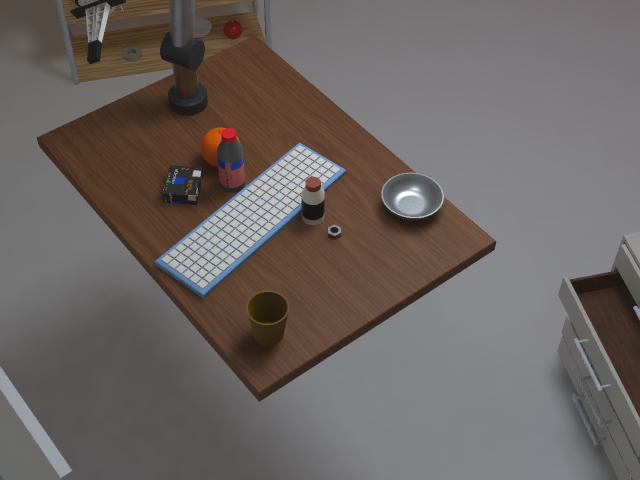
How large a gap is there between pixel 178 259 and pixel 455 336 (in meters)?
1.244

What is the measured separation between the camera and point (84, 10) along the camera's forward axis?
1.969 m

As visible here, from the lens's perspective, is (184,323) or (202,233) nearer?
(202,233)

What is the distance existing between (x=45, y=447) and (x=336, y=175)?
2.802ft

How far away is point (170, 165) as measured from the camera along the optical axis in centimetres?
215.3

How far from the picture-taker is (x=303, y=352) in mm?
1882

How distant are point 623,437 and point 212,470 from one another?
1063 millimetres

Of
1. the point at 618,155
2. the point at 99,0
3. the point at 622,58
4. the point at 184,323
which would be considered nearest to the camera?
the point at 99,0

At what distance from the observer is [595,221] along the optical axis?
3322 millimetres

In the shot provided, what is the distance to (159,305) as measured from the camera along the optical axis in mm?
3085

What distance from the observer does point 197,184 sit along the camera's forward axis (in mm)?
2118

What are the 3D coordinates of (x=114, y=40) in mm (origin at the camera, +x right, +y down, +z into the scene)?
(-771, -749, 3881)

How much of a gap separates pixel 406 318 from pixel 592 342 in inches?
25.12

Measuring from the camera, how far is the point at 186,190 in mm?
2106

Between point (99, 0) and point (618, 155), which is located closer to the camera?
point (99, 0)

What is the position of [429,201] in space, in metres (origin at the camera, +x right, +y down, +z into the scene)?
(0.225, -0.079, 2.123)

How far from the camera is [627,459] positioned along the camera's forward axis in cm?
261.5

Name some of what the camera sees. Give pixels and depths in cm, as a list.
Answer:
- bowl (412, 196): 213.4 cm
